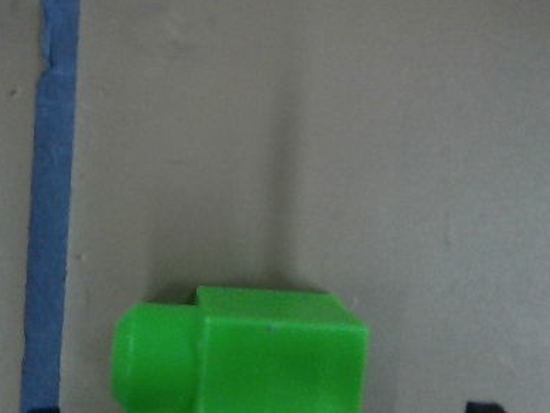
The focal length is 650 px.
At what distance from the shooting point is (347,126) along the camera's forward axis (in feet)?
0.58

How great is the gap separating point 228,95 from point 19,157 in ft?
0.18

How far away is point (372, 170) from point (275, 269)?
0.04 m

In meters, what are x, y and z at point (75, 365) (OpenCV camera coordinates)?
(-0.053, 0.043, 0.173)

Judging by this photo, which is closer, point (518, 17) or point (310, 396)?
point (310, 396)

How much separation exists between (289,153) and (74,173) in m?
0.06

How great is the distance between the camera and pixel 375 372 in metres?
0.19

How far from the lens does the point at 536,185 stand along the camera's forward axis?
18.7 centimetres

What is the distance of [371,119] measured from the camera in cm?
17.7

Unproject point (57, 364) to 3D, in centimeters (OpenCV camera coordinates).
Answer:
(-5.8, 4.2, 17.2)

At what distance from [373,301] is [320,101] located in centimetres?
5.7

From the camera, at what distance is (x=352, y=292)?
0.18 metres

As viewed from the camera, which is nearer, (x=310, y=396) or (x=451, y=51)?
(x=310, y=396)

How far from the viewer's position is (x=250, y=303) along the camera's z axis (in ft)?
0.53

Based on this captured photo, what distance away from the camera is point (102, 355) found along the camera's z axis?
174 millimetres

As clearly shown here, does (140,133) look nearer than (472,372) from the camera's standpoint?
Yes

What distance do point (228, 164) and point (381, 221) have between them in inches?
1.75

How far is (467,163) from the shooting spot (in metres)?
0.18

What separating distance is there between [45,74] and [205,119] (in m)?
0.04

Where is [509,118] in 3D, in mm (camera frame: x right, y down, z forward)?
(64, -24, 183)

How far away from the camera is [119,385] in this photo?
15.3 centimetres
